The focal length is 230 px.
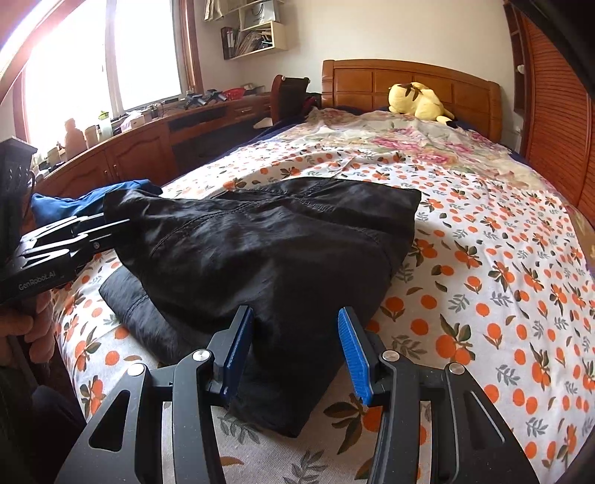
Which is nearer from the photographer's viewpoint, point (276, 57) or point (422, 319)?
point (422, 319)

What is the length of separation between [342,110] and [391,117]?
354 millimetres

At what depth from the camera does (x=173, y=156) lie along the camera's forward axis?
1016 mm

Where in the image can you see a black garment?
[268, 242]

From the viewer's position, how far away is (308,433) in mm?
138

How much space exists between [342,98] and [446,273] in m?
1.760

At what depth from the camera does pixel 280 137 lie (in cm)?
100.3

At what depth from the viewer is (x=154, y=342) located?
16.9cm

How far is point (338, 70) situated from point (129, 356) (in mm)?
2051

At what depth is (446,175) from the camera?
0.544m

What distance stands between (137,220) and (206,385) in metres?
0.156

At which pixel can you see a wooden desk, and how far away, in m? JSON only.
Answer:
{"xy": [141, 145], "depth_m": 0.825}

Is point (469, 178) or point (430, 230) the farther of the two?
point (469, 178)

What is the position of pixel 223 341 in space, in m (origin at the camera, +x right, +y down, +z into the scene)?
(-0.030, 0.036, 0.086)

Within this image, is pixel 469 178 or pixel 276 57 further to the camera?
pixel 276 57

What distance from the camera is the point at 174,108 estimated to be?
3.956 ft

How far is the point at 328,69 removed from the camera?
140.2 centimetres

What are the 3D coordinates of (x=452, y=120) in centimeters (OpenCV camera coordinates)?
(110.2, -93.8, 111.3)

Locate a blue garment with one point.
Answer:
(97, 196)

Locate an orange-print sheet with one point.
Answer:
[501, 279]

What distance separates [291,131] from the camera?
106.4 centimetres
